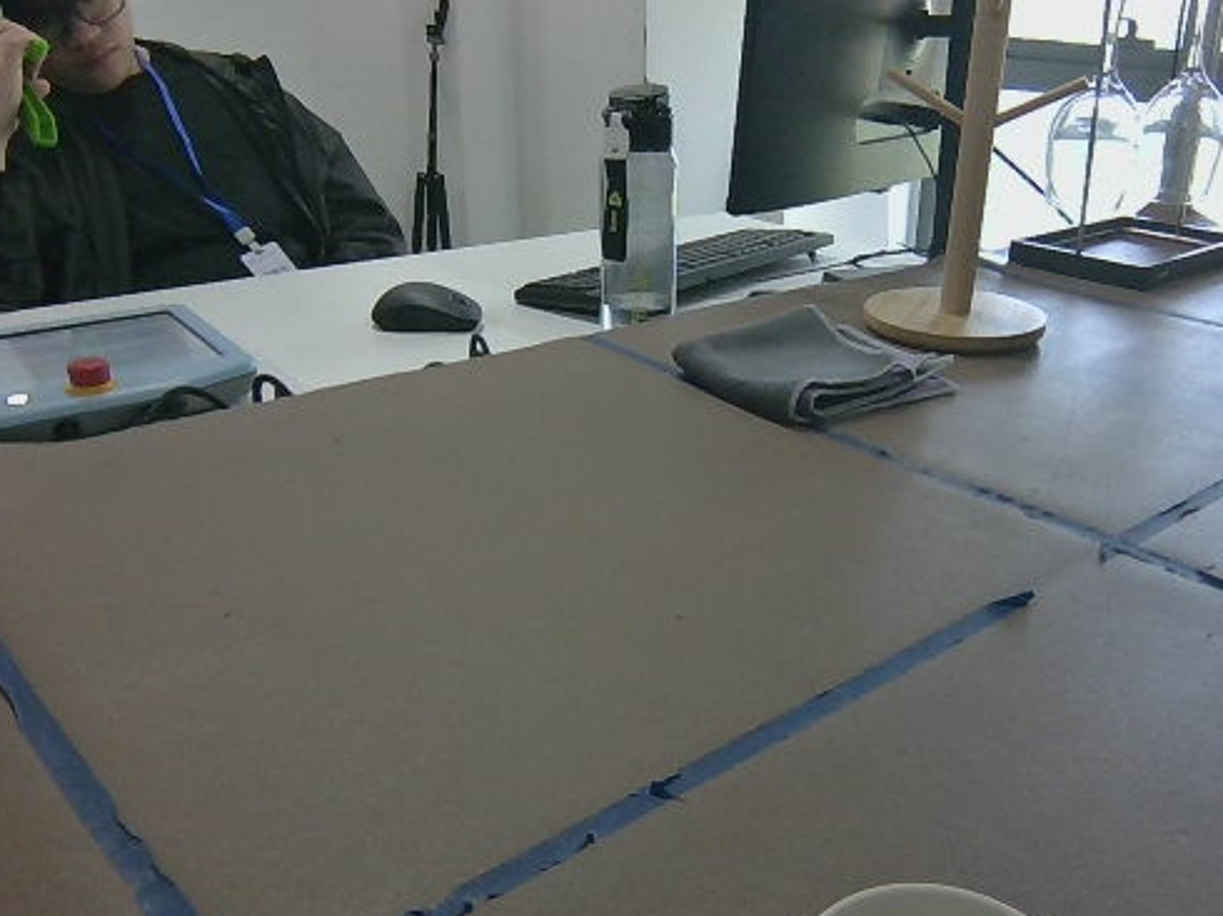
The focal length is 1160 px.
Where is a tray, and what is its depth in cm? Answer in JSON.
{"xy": [1139, 253], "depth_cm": 102.2}
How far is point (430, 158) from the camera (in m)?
2.693
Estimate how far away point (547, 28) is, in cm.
237.9
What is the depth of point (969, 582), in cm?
47.8
